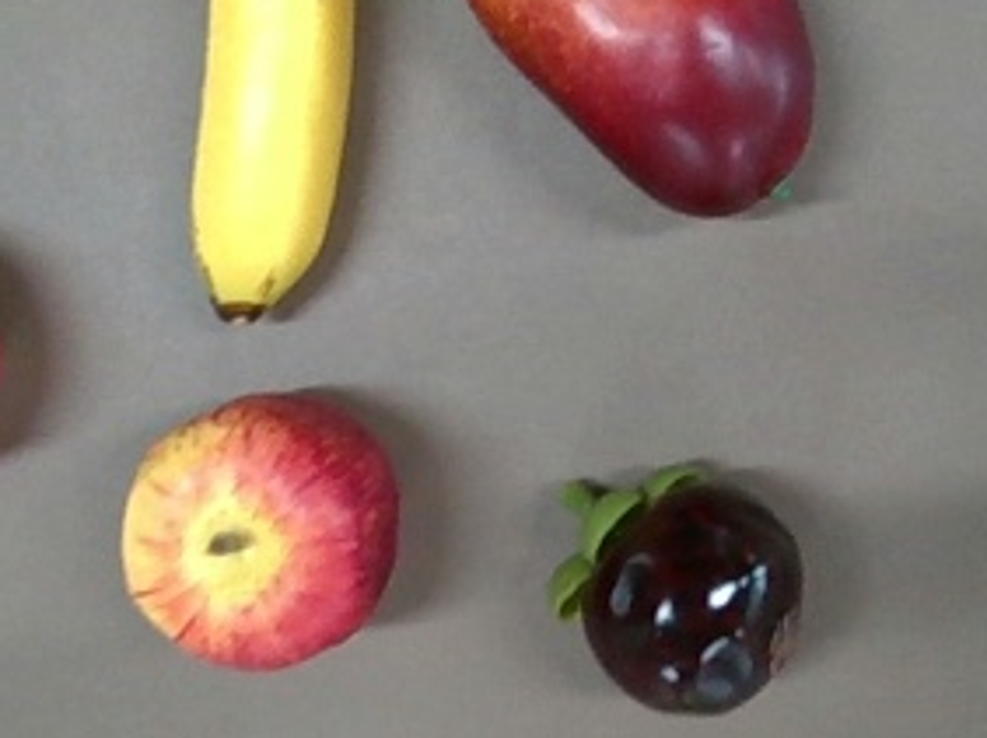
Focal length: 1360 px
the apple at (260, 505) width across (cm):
6.9
